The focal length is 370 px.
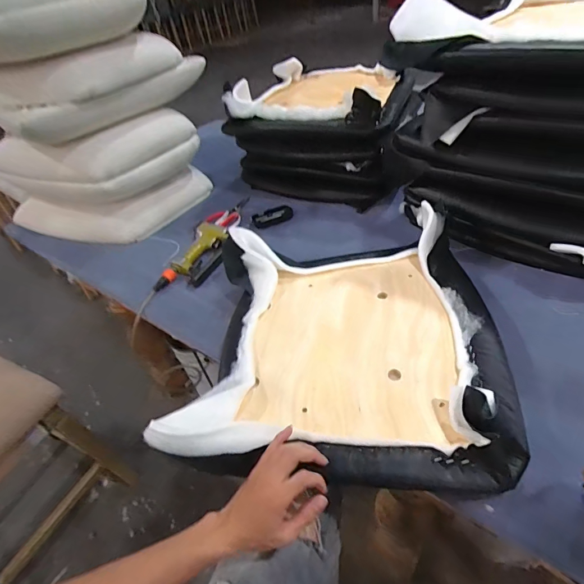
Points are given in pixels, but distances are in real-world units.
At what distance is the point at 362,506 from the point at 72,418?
1270mm

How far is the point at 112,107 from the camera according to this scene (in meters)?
0.99

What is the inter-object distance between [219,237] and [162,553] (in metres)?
0.67

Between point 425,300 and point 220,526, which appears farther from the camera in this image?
point 425,300

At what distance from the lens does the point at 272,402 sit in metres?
0.57

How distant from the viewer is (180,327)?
83.9 centimetres

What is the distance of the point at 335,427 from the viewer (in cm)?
51.6

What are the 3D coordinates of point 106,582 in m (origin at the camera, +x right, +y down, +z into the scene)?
(-0.197, 0.310, 0.399)

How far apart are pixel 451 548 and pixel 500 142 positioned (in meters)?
1.00

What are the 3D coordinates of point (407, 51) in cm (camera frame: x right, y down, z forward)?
(19.5, -40.6, 63.1)

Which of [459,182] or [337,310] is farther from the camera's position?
[459,182]

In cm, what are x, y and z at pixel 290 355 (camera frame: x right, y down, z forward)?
(-0.3, 10.5, 62.2)

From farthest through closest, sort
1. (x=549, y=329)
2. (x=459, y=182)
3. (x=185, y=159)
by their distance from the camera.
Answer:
(x=185, y=159), (x=459, y=182), (x=549, y=329)

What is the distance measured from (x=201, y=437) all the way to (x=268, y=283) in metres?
0.33

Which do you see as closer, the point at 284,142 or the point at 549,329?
the point at 549,329

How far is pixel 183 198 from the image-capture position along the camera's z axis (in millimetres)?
1156

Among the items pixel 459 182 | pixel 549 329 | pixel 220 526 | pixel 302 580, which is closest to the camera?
pixel 220 526

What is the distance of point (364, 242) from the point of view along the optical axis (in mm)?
915

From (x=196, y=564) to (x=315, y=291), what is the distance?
0.46m

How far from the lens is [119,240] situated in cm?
116.0

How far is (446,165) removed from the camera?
735mm

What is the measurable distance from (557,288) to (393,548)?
799 mm

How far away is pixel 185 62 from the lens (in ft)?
3.64
